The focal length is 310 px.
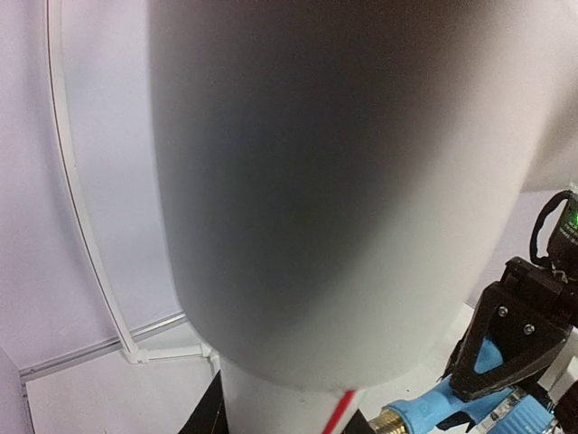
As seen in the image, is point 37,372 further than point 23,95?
Yes

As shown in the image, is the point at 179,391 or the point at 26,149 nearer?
the point at 26,149

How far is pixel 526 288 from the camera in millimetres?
151

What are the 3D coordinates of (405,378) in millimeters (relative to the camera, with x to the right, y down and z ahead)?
(276, 372, 581)

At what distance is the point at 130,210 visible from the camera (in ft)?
1.765

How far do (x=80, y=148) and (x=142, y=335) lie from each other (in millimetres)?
447

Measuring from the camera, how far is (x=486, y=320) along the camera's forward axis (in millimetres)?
148

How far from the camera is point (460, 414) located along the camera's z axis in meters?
0.125

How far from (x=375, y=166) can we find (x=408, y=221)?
11 mm

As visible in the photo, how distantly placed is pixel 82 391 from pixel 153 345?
0.201 meters

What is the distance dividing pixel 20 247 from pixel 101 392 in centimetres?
33.3

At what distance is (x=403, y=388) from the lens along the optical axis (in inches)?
22.03

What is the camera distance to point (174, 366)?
57.6 centimetres

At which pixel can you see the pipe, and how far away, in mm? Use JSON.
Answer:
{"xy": [334, 181], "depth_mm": 45}

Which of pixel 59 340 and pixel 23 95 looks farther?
pixel 59 340

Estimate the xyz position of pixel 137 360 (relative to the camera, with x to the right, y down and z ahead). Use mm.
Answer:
(-315, 325, 569)

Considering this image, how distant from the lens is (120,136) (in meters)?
0.467

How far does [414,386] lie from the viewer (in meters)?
0.562
